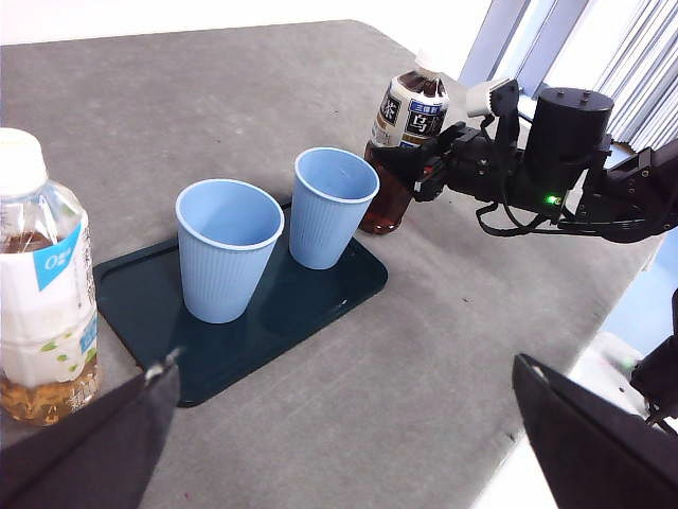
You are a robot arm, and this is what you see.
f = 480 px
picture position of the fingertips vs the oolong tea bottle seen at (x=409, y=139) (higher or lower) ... Lower.
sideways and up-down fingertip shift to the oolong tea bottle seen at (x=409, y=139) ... Right 6.5 centimetres, up 0.7 centimetres.
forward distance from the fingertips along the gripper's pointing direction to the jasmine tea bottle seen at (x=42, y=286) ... 12.0 centimetres.
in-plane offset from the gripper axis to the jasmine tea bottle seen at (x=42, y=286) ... Left 15.6 centimetres, down 3.0 centimetres.
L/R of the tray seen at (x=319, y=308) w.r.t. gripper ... Left.
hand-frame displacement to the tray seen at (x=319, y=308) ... Left 2.9 centimetres, down 14.8 centimetres, forward 32.8 centimetres.
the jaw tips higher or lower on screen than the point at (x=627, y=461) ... Higher.
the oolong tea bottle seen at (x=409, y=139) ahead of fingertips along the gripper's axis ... 41.4 centimetres.
